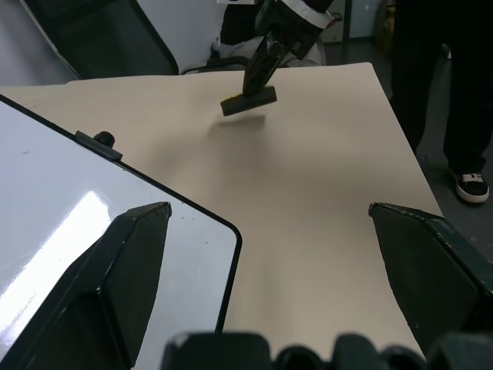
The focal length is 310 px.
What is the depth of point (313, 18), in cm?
28.1
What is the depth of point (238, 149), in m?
0.360
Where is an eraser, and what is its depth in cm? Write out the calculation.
Location: (248, 101)
Edge pixels: (222, 108), (275, 92)
Apparent span = √((275 − 222)² + (108 − 92)²) = 55 px
Physical span ≈ 7.2 cm
Distance from the camera = focal length × physical span / apparent span = 310 × 7.2 / 55 = 40.6 cm
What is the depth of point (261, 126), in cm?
39.4
